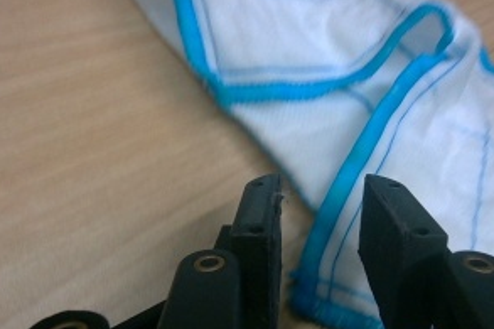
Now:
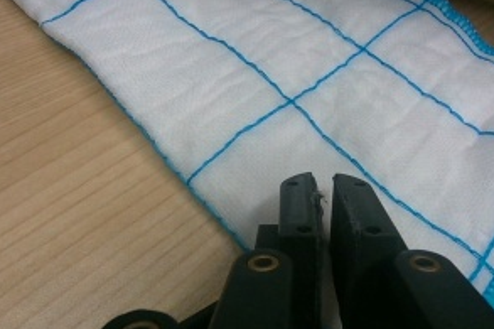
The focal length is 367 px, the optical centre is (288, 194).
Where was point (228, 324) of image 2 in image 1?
on the gripper
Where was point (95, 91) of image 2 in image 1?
[254, 160]
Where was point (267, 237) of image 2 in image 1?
on the gripper
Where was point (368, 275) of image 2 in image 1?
on the gripper
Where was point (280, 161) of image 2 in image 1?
hidden
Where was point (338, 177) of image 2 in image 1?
on the gripper
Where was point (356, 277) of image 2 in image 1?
on the gripper
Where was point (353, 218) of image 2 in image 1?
on the gripper
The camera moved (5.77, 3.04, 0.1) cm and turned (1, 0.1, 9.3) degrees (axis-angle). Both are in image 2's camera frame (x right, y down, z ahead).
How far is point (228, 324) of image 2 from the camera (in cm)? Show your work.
Match in image 1: it moves with the camera, so can't triangulate
Estimated depth: about 5.5 cm
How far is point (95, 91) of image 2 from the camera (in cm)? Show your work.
Match in image 1: (254, 160)
Lens distortion: small
Without the rotation = (254, 160) rotated by (-1, -0.1, -9.3) degrees = (249, 172)
Disparity in x = 249 - 95 = 154 px
Pixels from centre = 249 - 288 = -39 px
Depth = (focal length * move right - pixels from centre * move ahead) / disparity = (367 * 5.77 - (-39) * 0.1) / 154 = (2117.59 - (-3.9)) / 154 = 2121.49 / 154 = 13.8 cm
